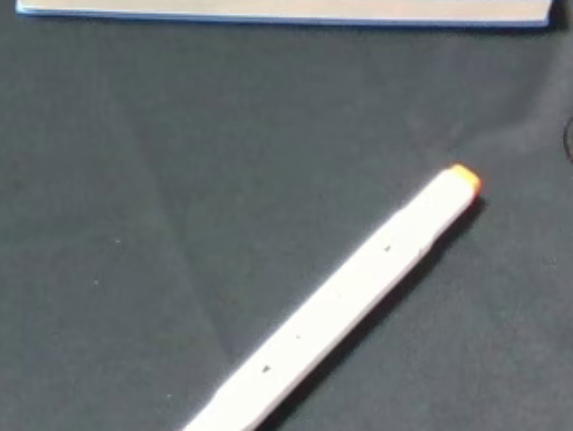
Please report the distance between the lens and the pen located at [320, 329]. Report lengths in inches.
13.5 in
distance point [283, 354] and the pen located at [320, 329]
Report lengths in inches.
0.5 in
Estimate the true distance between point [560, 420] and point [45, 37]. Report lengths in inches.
8.9 in
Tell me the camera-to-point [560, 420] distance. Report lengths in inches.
13.8 in
